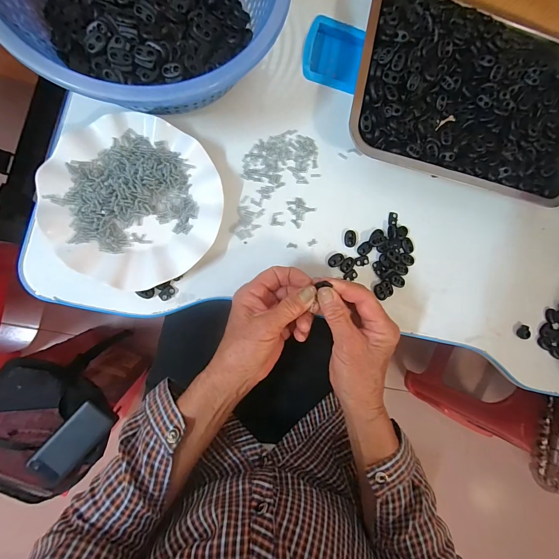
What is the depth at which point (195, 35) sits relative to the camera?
309 millimetres

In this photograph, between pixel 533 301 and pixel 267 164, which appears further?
pixel 533 301

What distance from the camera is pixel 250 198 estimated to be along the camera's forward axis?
37.8 centimetres

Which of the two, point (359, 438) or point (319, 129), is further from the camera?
point (319, 129)

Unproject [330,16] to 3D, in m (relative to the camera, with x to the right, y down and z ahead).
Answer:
(0.070, -0.357, 0.395)

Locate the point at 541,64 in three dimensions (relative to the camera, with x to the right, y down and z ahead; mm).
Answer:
(363, -299, 399)

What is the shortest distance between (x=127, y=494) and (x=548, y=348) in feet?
1.79

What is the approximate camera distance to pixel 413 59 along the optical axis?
357mm

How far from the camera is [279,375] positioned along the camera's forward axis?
0.51 meters

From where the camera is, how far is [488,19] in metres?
0.36

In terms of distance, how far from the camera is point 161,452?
1.026 ft

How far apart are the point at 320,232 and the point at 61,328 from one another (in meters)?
0.91

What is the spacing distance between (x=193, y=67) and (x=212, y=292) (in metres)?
0.24

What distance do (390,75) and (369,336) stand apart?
307mm

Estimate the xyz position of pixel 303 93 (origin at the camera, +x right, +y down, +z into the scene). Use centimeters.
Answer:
(3.1, -24.2, 38.6)

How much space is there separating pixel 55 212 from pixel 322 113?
32.9cm

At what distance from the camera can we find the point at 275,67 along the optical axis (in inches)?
14.96

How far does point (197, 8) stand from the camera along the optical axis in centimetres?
32.1

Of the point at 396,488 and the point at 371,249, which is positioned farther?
the point at 371,249

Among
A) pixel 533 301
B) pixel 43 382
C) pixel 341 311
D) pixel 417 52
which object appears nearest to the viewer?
pixel 341 311

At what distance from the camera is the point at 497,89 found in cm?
38.9

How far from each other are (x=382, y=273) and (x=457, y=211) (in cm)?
13.2

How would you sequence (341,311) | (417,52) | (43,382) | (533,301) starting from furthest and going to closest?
1. (43,382)
2. (533,301)
3. (417,52)
4. (341,311)
